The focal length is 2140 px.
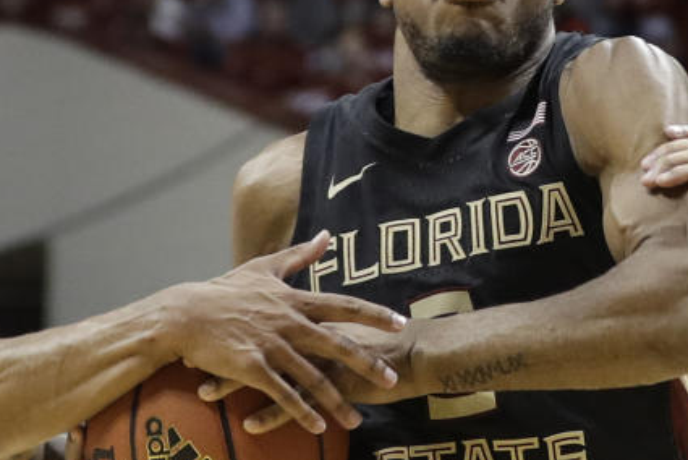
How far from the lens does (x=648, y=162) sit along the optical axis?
3.57 meters

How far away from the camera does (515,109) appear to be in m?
3.88

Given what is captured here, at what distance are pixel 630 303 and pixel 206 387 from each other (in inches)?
28.8

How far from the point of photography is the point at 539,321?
3472 millimetres

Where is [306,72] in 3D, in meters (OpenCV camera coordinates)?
(-0.26, -1.09, 14.74)

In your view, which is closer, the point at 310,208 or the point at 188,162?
the point at 310,208

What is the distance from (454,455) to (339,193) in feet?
1.83

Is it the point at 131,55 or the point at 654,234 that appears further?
the point at 131,55

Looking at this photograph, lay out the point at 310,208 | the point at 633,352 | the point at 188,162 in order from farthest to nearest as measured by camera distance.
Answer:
1. the point at 188,162
2. the point at 310,208
3. the point at 633,352

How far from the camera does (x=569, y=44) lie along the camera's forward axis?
3930 millimetres

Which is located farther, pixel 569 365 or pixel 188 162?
pixel 188 162

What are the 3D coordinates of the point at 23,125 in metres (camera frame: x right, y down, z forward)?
(-2.30, -0.75, 15.26)

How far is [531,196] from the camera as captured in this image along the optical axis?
3743mm

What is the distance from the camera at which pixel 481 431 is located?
12.2 ft

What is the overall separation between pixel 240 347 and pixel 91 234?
37.7ft

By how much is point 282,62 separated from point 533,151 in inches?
445

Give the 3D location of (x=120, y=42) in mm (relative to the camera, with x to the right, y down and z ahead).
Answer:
(-1590, -1334, 15158)

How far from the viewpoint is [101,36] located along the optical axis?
1526 centimetres

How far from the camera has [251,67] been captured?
49.4 feet

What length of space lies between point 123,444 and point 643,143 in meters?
1.03

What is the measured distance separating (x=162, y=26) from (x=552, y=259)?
41.4 ft

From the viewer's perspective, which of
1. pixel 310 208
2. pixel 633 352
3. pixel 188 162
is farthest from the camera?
pixel 188 162

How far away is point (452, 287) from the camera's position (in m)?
3.76
